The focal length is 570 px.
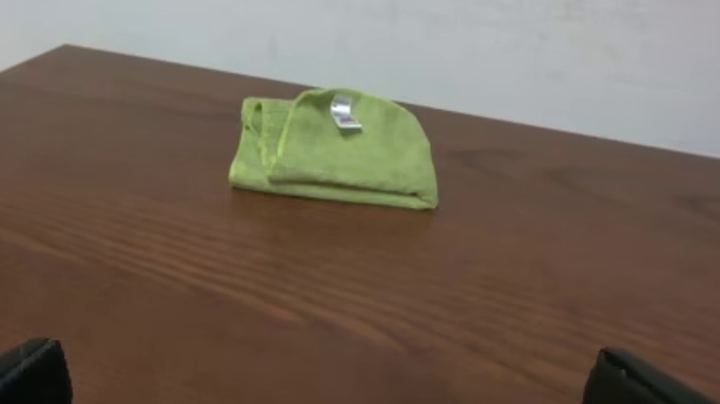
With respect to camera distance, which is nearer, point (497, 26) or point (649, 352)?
point (649, 352)

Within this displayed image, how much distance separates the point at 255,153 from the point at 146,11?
1.199ft

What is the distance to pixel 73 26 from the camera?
736 millimetres

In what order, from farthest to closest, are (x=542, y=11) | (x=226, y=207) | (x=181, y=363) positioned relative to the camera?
1. (x=542, y=11)
2. (x=226, y=207)
3. (x=181, y=363)

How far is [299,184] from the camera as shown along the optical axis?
0.45 meters

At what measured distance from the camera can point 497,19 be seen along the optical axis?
0.60m

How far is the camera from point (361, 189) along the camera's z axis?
451 millimetres

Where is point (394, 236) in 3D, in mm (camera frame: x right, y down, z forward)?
(25, 25, 424)

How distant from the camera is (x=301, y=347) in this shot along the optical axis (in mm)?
327

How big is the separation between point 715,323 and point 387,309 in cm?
21.1

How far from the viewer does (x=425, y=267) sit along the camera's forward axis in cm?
39.8

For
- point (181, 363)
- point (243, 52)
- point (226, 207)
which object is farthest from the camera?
point (243, 52)

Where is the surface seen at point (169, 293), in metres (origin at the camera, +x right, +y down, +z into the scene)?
(-0.121, 0.058, 0.352)

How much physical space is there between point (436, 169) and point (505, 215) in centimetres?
8.3

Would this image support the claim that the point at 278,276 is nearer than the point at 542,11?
Yes

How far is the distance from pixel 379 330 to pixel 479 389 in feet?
0.22

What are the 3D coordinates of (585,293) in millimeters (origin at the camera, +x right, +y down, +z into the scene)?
(150, 61, 391)

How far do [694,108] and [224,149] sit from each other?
0.48 m

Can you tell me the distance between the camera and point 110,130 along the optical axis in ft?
1.72

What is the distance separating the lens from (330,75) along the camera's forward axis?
0.68 metres

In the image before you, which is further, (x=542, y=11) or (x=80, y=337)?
(x=542, y=11)

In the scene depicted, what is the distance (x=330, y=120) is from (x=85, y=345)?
0.26 meters

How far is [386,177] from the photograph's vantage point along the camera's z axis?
45.6 cm
